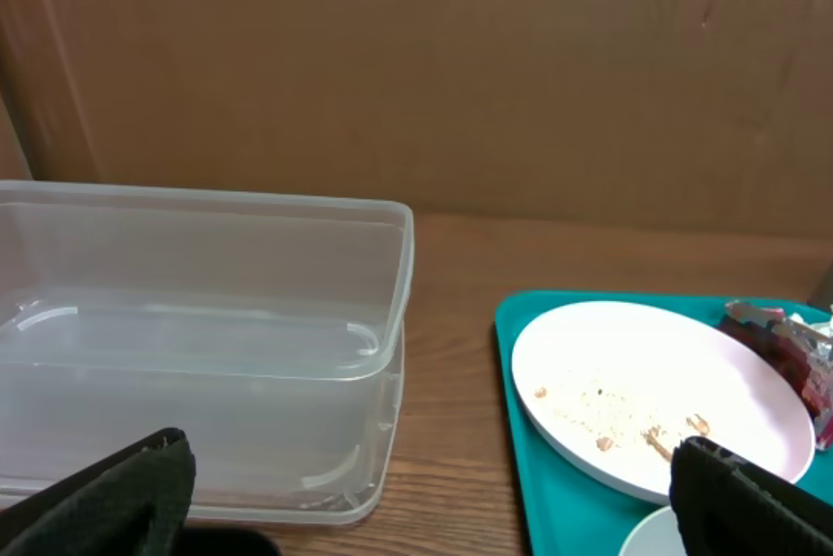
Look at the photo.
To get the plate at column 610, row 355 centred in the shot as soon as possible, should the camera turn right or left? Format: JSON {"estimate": "right"}
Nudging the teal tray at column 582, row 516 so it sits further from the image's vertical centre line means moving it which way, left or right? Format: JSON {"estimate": "right"}
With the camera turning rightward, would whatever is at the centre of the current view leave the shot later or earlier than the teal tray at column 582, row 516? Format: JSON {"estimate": "earlier"}
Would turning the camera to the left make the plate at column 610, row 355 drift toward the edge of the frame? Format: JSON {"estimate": "yes"}
